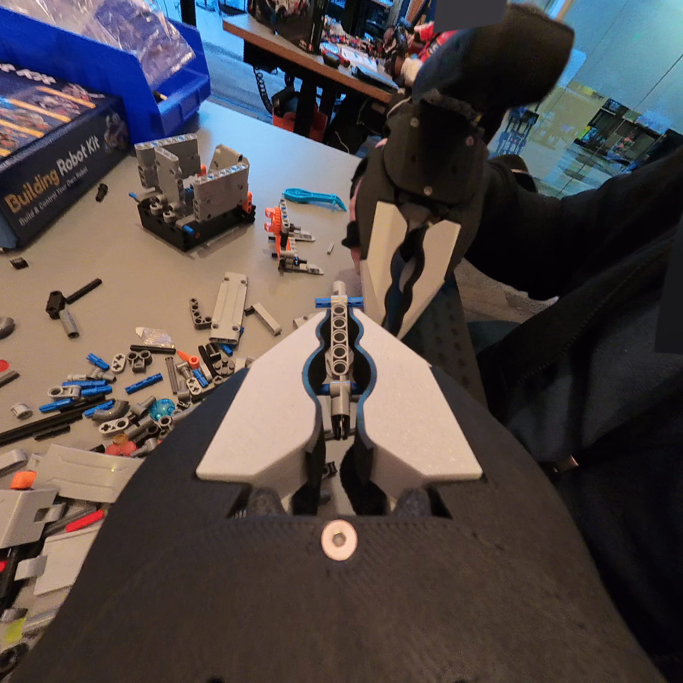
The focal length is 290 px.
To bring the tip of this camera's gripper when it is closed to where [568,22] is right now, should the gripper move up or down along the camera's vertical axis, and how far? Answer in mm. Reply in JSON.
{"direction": "up", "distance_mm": 2886}

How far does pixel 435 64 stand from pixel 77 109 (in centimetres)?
36.1

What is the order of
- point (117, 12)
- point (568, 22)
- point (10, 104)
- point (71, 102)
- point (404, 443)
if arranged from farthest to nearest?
point (568, 22) > point (117, 12) > point (71, 102) > point (10, 104) > point (404, 443)

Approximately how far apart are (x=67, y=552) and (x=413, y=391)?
0.201 metres

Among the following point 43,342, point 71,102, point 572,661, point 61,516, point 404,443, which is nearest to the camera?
point 572,661

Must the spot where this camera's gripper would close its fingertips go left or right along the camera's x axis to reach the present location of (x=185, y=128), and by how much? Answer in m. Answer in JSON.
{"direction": "left", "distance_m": 0.248}

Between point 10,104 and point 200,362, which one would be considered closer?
point 200,362

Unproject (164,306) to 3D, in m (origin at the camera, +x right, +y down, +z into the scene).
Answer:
(-0.159, -0.032, 0.257)

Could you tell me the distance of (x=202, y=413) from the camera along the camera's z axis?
0.078 metres

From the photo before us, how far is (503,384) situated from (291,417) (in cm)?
29.7

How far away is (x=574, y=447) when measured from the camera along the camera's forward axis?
0.757ft

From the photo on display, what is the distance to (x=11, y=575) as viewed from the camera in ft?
0.449

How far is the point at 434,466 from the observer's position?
65mm

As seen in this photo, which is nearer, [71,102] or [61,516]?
[61,516]

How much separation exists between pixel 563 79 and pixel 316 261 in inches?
152.82

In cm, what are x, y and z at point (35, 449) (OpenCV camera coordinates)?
(-18.5, 6.6, 17.3)

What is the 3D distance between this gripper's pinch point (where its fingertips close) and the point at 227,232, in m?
0.258

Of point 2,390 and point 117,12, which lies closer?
point 2,390

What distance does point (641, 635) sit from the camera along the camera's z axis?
18.1 cm

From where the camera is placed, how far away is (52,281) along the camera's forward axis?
23.9 cm

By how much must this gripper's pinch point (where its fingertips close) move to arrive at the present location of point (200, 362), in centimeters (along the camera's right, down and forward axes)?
(-11.6, 3.3, 8.4)

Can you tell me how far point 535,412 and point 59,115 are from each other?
21.13 inches

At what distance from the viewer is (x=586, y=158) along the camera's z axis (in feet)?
10.574

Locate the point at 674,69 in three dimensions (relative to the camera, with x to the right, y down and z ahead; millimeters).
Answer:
(1950, -1593, 1679)

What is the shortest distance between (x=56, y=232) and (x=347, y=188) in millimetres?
396

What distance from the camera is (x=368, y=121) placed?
1525 millimetres

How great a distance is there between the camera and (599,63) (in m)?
2.213
